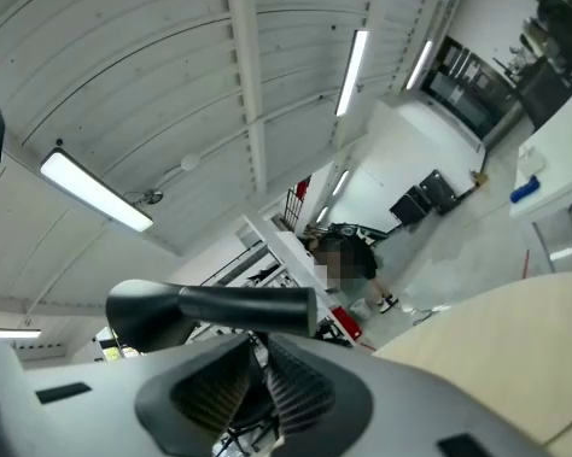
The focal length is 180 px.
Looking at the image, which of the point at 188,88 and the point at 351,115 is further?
the point at 351,115

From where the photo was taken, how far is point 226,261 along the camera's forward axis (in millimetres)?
8199

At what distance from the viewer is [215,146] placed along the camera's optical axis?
1.916 metres

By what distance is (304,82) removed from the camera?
2.066 meters

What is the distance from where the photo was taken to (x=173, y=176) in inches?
70.81

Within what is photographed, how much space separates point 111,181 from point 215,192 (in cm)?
143.9

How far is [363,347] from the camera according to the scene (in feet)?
6.074

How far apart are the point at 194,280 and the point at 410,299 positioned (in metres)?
8.024

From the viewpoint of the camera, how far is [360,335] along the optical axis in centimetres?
210.4

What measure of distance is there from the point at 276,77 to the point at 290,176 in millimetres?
1933

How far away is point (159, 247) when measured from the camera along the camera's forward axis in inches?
88.14

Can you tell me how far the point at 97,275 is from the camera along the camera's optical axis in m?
1.716

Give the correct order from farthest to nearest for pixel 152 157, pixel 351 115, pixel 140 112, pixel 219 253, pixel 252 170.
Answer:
pixel 219 253
pixel 351 115
pixel 252 170
pixel 152 157
pixel 140 112

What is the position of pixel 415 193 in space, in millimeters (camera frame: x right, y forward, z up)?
(3038, 3864, 854)

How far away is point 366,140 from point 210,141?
13.087 feet

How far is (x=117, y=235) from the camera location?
5.449 ft

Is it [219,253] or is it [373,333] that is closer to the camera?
[373,333]

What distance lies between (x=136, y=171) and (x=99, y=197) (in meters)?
0.540

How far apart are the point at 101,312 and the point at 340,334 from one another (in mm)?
4028

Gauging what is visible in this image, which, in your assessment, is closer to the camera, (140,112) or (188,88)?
(140,112)

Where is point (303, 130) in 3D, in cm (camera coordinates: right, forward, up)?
(31.7, 289.1, 163.3)

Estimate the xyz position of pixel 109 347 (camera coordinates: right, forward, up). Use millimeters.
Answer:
(-4967, 3048, -3356)

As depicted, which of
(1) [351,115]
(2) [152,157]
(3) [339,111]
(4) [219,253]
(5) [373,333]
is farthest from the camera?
(4) [219,253]
